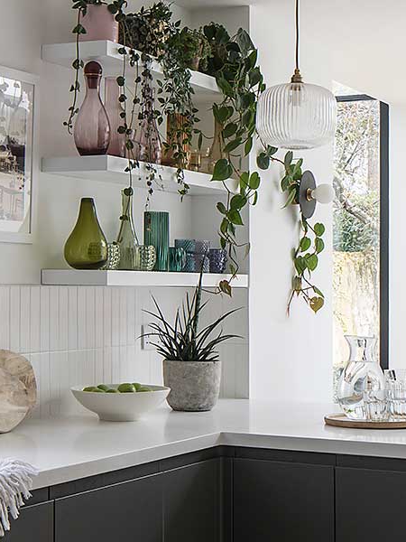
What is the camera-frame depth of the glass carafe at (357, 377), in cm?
292.6
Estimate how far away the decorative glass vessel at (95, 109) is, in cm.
320.7
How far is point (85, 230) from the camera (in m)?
3.223
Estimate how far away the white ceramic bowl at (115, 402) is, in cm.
306.4
